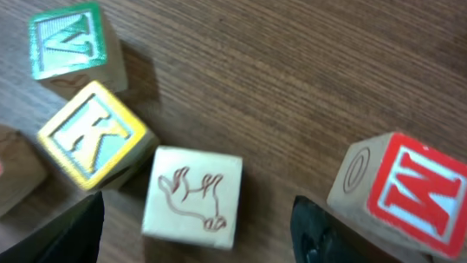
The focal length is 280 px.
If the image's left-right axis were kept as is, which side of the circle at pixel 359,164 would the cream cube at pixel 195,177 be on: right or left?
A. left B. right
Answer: A
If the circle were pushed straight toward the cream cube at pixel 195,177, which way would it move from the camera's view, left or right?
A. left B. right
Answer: A
